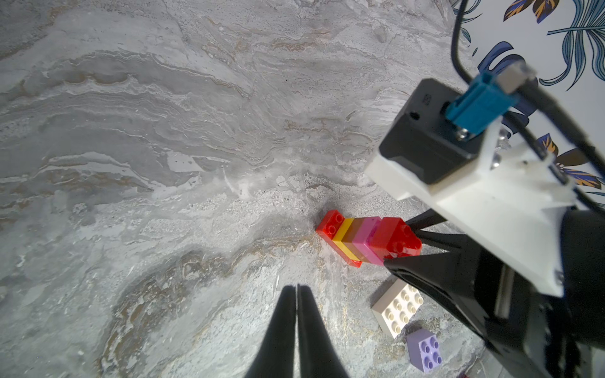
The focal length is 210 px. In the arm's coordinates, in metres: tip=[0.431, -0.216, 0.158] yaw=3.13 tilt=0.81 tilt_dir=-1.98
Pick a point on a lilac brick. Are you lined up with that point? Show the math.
Lilac brick: at (423, 344)
Going straight down, the gripper lands at: (247, 265)
Error right in the image ≈ 0.217 m
Error up in the image ≈ -0.094 m
Image right, in the arm's axes = (cos(yaw), sin(yaw)) = (cos(3.13), sin(3.13)) = (-1.000, 0.012)
Image up, in the arm's axes = (-sin(yaw), cos(yaw)) = (-0.012, -1.000)
Move = error right · image right + error up · image up = 0.217 · (-1.000, 0.012) + (-0.094) · (-0.012, -1.000) = (-0.216, 0.097) m
Goal = tip + move = (0.431, -0.216) + (-0.216, 0.097) = (0.215, -0.119) m
Distance to move = √((-0.216)² + 0.097²) = 0.237 m
Lined up (within 0.02 m)? 0.237 ≥ 0.02, so no
